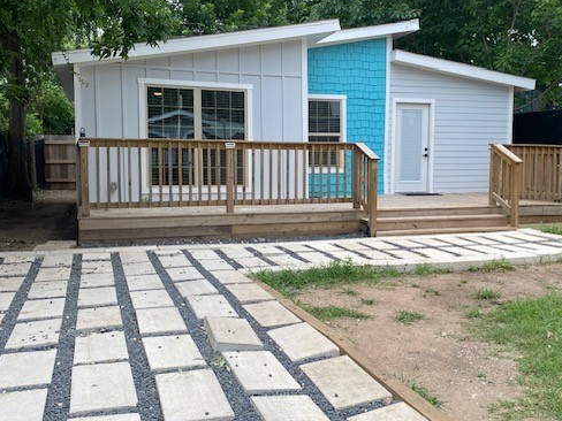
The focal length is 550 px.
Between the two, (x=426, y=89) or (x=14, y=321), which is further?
(x=426, y=89)

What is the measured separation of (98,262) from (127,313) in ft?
5.94

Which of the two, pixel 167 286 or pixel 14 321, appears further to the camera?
pixel 167 286

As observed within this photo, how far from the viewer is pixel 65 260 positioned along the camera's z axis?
539 cm

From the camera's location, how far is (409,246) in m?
6.07

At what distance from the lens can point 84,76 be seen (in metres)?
7.56

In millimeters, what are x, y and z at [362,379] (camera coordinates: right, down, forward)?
(384, 796, 2560)

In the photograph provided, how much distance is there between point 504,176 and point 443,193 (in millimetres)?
2579

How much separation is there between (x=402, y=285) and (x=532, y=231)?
360 centimetres

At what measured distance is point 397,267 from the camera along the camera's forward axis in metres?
5.00

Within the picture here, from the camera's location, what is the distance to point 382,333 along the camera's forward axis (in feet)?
11.0

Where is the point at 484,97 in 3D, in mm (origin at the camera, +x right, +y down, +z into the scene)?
(3948, -2204, 10403)

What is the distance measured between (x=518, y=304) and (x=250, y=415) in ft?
7.98

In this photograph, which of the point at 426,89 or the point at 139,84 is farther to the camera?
the point at 426,89

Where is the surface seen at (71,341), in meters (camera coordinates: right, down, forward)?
(-1.16, 0.73, 3.12)

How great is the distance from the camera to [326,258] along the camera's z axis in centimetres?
548

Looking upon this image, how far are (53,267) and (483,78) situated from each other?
8.32 metres

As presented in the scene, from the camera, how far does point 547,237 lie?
22.0 ft

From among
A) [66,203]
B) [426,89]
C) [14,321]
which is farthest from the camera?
[66,203]

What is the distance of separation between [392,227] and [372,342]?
407 centimetres

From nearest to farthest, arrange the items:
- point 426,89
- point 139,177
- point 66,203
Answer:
point 139,177, point 426,89, point 66,203

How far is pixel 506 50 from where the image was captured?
1261 centimetres

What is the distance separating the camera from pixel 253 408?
229 centimetres
